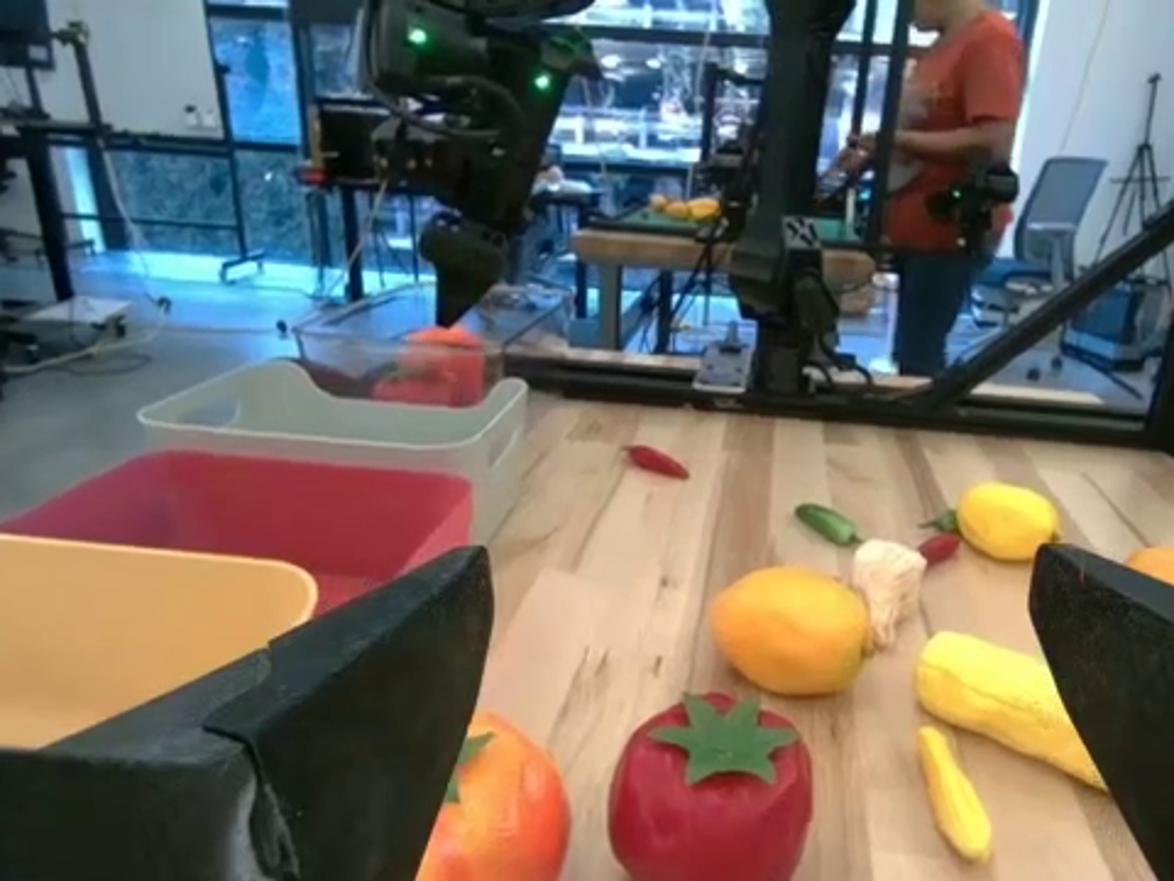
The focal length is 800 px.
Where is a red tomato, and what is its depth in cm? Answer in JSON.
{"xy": [717, 830], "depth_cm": 23.0}
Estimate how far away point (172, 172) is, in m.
4.291
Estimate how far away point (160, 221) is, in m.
4.388
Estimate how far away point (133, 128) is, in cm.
413.6
